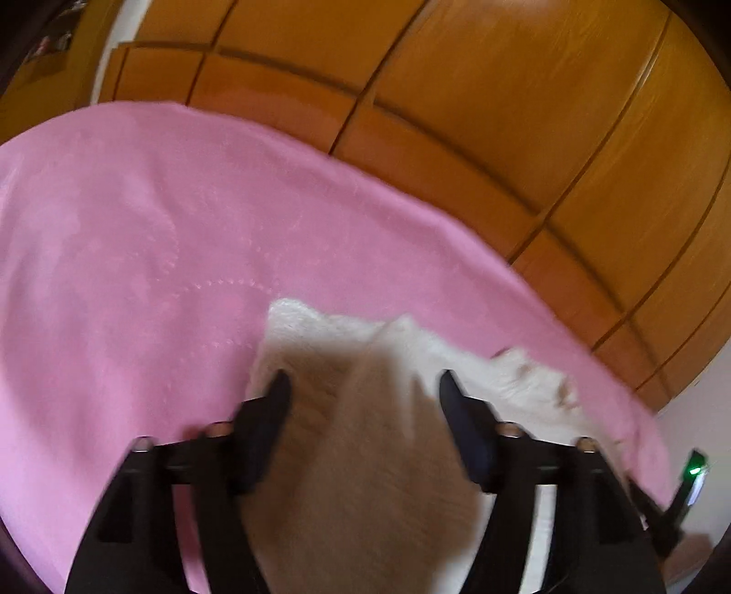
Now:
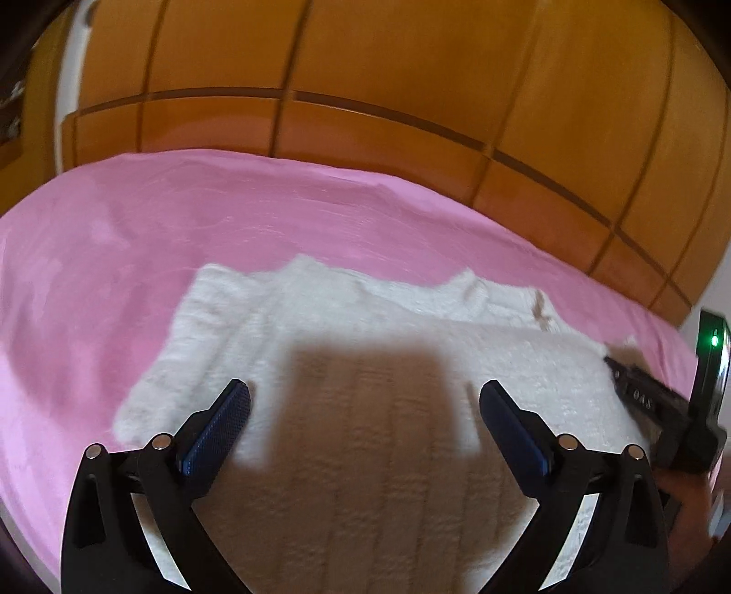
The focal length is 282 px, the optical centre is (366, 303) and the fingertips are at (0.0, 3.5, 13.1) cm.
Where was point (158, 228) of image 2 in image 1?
[212, 211]
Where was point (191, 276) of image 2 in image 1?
[261, 300]
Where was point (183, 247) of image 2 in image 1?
[245, 250]
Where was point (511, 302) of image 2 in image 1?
[546, 385]
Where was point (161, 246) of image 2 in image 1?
[216, 240]
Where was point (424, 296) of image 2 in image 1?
[486, 370]
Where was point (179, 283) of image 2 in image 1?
[242, 304]
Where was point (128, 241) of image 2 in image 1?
[171, 217]
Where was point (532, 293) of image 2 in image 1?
[561, 376]
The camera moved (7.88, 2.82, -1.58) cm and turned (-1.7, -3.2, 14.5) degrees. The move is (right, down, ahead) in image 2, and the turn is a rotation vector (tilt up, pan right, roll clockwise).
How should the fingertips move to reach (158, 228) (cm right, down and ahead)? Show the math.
In image 1: (212, 211)
Lens distortion: too large to triangulate
Estimated depth ≈ 22.1 cm
Right of the camera ≈ -21.2 cm
Down from the camera ≈ -7.7 cm
Offset = (right, down, depth) - fingertips = (-21.2, -7.7, 22.1) - (0.0, 3.5, 13.1) = (-21.2, -11.2, 9.0) cm
Would closing now pinch that exact spot? no
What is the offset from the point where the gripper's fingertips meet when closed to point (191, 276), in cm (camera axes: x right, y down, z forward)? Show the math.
In image 1: (261, 300)
Lens distortion: too large to triangulate
Estimated depth ≈ 18.9 cm
Right of the camera ≈ -13.7 cm
Down from the camera ≈ -2.1 cm
Offset = (right, down, depth) - fingertips = (-13.7, -2.1, 18.9) - (0.0, 3.5, 13.1) = (-13.7, -5.6, 5.8) cm
Would closing now pinch that exact spot? no
